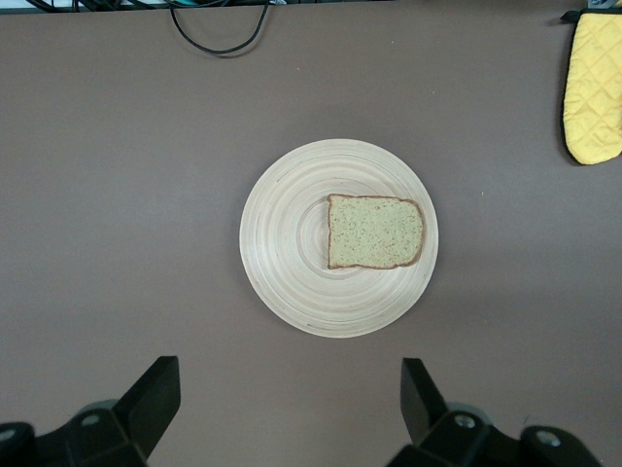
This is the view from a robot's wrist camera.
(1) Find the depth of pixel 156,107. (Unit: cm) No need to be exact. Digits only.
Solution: 61
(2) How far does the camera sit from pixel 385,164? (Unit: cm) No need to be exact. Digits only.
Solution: 57
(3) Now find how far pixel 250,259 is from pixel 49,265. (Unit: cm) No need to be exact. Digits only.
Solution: 35
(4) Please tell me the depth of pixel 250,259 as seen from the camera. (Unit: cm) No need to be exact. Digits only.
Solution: 58
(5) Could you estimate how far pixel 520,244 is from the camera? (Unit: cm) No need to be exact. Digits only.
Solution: 61
